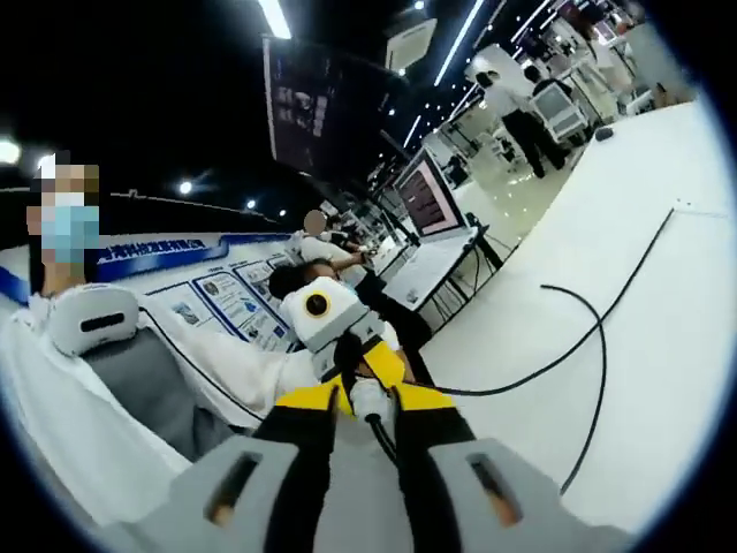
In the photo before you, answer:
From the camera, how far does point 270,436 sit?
0.214 feet

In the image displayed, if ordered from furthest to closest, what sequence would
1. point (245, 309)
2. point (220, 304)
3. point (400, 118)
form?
point (400, 118)
point (245, 309)
point (220, 304)

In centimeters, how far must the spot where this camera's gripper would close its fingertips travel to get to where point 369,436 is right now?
23.7

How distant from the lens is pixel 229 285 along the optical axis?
7.444 feet

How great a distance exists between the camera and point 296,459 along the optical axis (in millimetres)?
55

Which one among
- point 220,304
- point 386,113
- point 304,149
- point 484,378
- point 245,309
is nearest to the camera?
point 484,378

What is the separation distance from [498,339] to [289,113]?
2.668ft

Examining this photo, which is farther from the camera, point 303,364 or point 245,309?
point 245,309

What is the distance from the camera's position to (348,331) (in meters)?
0.251

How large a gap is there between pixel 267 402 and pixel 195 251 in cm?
253.0

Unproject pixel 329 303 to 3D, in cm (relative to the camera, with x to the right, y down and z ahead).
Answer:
(-4.0, 2.7, 24.6)

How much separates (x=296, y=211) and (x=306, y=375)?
502.4 centimetres

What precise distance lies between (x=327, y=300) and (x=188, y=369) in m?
0.235

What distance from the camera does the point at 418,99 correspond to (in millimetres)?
4113

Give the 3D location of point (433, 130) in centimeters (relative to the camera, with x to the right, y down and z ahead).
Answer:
(149.1, -340.0, 474.4)

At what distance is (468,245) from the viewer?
55.0 centimetres

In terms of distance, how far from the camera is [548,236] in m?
0.514

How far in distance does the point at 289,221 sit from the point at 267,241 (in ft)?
3.160

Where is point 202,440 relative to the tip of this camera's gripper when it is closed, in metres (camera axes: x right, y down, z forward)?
(-0.191, 0.121, 0.049)

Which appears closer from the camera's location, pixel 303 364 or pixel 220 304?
pixel 303 364

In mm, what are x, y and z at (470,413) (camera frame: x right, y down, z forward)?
(175, 235, 346)

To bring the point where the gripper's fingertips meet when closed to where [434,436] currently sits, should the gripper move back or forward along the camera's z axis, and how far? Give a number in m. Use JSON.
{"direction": "back", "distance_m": 0.058}

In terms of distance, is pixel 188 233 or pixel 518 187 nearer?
pixel 188 233

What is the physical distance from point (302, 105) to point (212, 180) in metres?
2.838

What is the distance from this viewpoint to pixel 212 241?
2.670m

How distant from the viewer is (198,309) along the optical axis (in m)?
1.646

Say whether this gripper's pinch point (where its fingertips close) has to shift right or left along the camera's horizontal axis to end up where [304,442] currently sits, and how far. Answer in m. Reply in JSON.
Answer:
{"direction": "left", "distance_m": 0.026}
